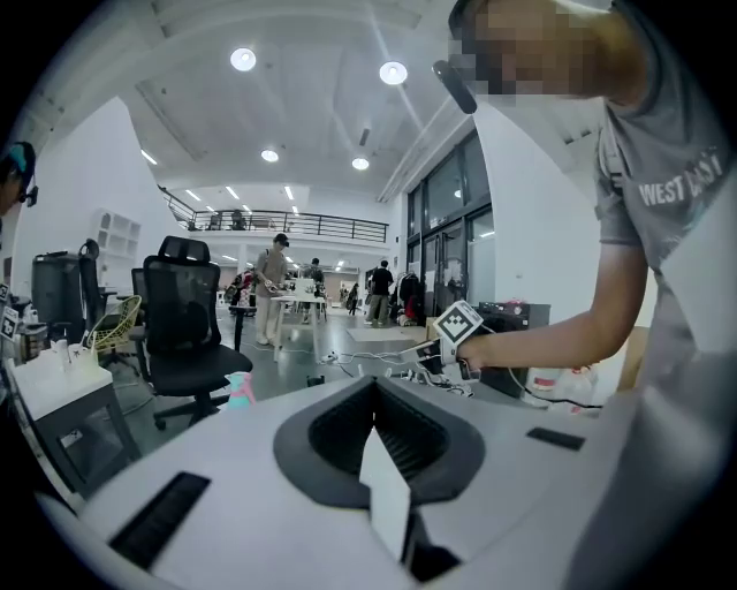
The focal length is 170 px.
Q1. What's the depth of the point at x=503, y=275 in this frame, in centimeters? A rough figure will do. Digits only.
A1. 211

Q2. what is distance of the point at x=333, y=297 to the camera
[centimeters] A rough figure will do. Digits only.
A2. 640

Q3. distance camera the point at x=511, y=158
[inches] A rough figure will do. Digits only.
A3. 69

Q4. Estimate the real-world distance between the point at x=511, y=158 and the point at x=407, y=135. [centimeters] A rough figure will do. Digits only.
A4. 336

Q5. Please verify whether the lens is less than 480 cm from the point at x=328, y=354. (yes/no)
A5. Yes

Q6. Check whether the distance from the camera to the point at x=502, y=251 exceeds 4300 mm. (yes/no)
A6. No

